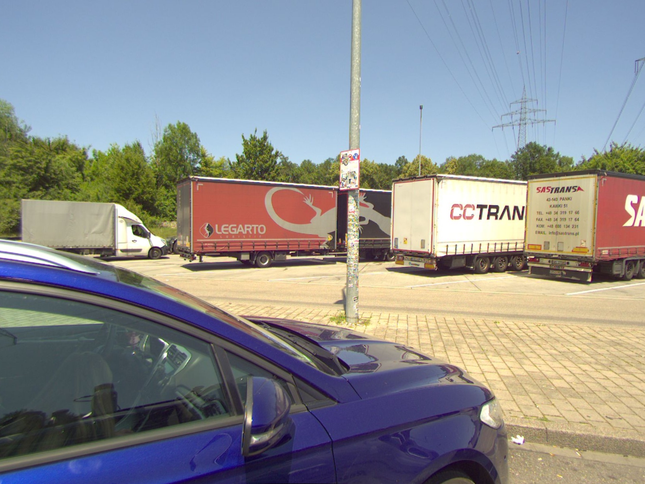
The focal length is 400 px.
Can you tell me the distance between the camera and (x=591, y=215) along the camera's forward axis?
14710mm

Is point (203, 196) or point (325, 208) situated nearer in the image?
point (203, 196)

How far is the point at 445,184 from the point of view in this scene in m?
16.4

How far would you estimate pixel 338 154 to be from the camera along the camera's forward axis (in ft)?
21.9

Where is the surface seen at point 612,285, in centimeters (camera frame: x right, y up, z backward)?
(992, -143, -1421)

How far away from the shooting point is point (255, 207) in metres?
18.7

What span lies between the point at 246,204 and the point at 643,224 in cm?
1688

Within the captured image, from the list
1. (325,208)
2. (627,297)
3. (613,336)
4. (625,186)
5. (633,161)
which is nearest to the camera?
(613,336)

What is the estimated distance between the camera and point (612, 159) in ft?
127

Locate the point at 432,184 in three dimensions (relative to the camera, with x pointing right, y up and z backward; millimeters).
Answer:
(4341, 2204, -16073)

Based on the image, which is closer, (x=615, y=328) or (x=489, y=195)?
(x=615, y=328)

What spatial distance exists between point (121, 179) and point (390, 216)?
27961 millimetres

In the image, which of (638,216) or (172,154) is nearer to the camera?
(638,216)

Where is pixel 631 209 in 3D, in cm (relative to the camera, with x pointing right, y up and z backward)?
(1220, 123, -1647)

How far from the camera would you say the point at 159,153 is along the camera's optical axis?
4020cm

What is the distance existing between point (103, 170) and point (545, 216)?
39.3 m

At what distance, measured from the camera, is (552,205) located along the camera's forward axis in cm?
1588

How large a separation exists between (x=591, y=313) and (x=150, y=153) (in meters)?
45.4

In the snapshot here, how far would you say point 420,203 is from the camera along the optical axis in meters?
16.5

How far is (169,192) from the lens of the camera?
40313mm

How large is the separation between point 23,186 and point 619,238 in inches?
1676

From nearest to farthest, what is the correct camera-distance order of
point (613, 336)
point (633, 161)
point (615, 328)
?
point (613, 336) → point (615, 328) → point (633, 161)

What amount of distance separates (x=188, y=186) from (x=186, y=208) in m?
0.95
